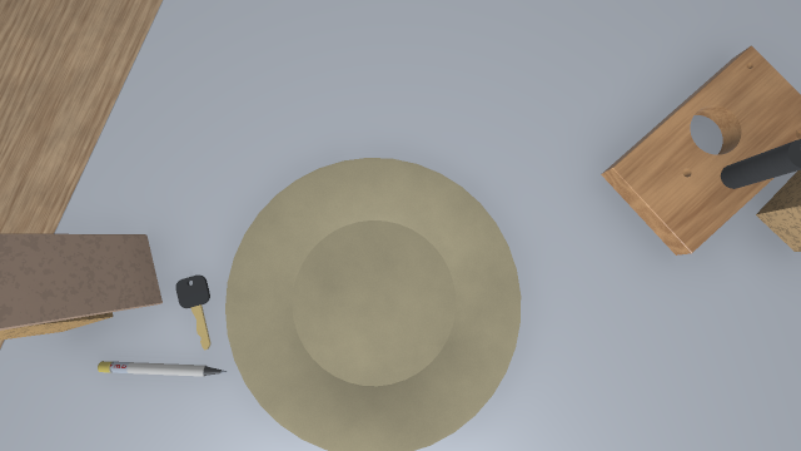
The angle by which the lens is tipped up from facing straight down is 7 deg.
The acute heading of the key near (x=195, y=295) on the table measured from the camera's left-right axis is 74 deg.
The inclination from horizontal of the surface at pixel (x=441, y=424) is 9 deg.
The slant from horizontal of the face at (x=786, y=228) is 90 deg.
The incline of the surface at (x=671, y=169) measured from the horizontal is 0 deg.
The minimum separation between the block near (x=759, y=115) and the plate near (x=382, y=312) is 8.9cm.
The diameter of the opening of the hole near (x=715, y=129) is 3.6cm.
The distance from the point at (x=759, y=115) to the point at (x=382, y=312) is 29.8cm.
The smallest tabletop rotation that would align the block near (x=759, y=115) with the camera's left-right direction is 41 deg.
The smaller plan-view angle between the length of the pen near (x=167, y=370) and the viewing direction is 88 deg.
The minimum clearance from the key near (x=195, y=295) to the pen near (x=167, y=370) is 1.0cm.
